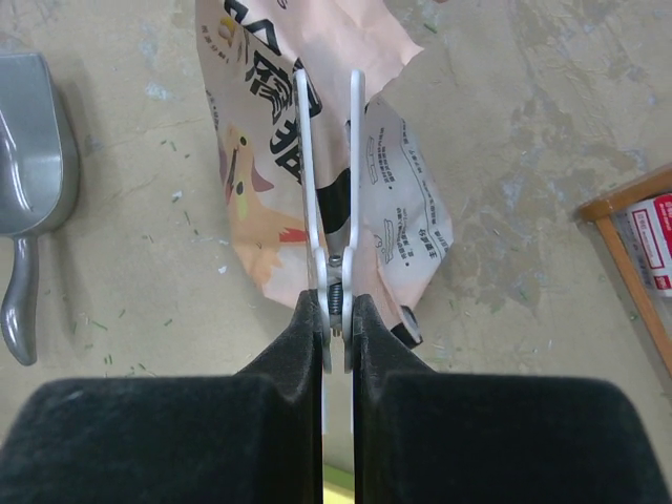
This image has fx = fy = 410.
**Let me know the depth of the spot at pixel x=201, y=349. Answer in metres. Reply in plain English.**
From the lens, the spot at pixel x=201, y=349 is about 0.328 m away.

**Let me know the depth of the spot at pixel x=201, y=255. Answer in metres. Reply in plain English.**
From the lens, the spot at pixel x=201, y=255 is about 0.330 m away.

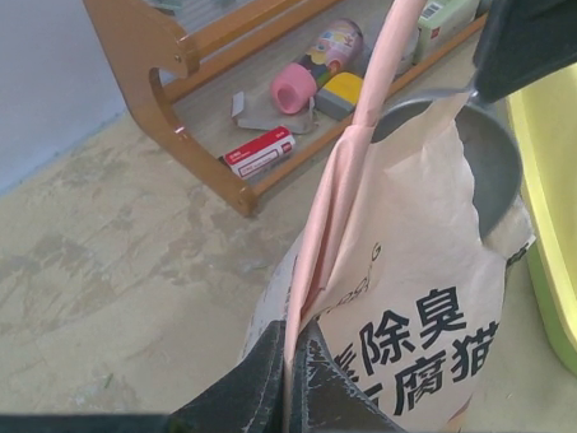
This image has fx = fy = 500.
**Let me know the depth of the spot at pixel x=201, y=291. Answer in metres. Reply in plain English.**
From the lens, the spot at pixel x=201, y=291 is about 0.430 m away.

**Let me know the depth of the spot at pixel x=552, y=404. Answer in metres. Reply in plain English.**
From the lens, the spot at pixel x=552, y=404 is about 0.356 m away.

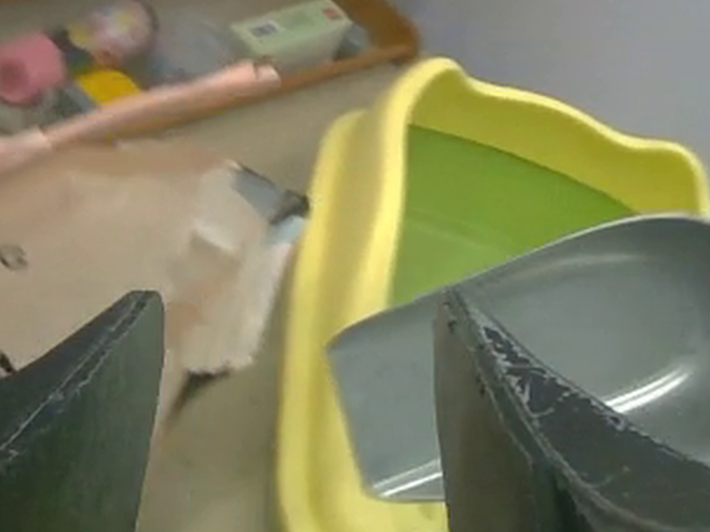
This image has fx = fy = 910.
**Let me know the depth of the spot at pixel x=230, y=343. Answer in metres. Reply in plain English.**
From the lens, the spot at pixel x=230, y=343 is about 0.312 m away.

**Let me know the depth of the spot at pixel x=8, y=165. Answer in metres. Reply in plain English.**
From the lens, the spot at pixel x=8, y=165 is about 0.236 m away.

